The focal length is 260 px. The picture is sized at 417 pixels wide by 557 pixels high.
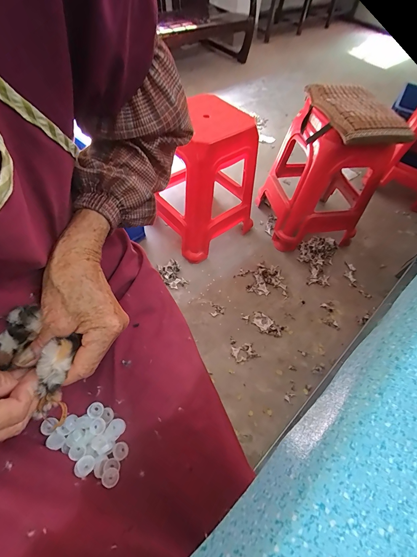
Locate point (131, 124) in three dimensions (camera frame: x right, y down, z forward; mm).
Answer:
(-76, -151, 260)

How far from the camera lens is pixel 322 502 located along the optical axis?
0.413ft

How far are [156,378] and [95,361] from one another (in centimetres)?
7.7

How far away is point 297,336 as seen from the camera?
3.263 feet

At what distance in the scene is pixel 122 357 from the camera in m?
0.296

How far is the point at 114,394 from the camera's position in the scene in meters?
0.290

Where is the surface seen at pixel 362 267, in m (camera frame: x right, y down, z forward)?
(0.710, -0.049, 1.239)

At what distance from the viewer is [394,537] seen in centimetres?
12.1

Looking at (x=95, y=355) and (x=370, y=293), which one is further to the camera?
(x=370, y=293)

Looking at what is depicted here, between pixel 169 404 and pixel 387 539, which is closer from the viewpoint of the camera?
pixel 387 539

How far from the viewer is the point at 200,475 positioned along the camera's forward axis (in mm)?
258

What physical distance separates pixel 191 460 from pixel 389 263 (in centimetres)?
132.6

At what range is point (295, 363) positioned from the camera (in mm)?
929

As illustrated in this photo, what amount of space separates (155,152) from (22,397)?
0.869 feet

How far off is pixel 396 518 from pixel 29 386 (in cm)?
25.5

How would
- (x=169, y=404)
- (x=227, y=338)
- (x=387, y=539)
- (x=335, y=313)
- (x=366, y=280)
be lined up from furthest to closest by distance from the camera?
(x=366, y=280) > (x=335, y=313) > (x=227, y=338) > (x=169, y=404) > (x=387, y=539)

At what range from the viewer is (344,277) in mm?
1211

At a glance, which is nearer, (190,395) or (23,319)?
(23,319)

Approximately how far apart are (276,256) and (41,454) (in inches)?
44.23

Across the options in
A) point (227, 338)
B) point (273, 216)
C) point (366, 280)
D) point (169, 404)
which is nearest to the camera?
point (169, 404)

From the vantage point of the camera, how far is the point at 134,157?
283 millimetres

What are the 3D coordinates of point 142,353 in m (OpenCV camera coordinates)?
(-0.075, 0.086, 0.300)

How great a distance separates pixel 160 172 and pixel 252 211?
44.16 inches
